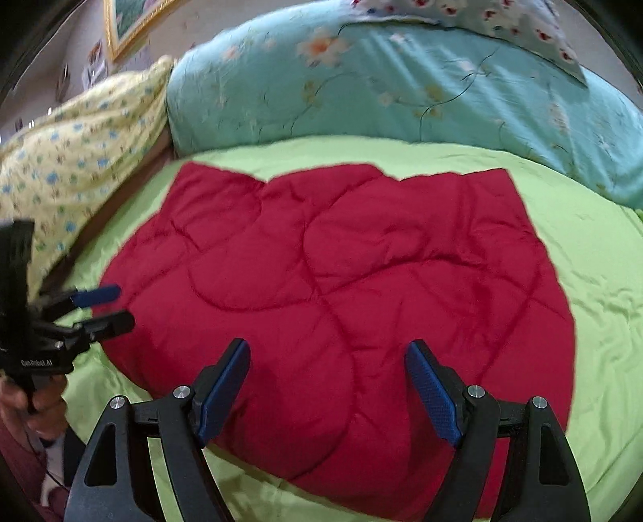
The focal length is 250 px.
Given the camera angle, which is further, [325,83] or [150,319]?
[325,83]

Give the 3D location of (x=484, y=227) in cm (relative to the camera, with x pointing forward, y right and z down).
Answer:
(17.1, 13.0, -3.9)

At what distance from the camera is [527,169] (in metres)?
0.343

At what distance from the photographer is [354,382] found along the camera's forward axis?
116 millimetres

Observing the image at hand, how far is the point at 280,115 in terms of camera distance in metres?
0.496

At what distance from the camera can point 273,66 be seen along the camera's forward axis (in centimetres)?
40.3

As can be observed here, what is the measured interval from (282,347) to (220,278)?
82 mm

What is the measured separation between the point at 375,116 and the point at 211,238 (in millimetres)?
432

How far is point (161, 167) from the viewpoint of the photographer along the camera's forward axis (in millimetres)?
671

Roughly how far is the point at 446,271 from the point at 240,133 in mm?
642

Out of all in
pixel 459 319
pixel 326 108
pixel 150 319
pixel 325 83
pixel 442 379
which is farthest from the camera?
pixel 326 108

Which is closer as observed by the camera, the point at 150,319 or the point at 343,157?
the point at 150,319

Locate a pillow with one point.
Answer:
(474, 20)

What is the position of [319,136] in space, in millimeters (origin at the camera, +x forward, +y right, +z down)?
(513, -14, -324)

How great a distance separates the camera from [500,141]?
36.4 cm

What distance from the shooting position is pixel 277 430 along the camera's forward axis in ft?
0.339

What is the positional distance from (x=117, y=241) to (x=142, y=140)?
32.2 centimetres

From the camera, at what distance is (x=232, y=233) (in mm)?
223
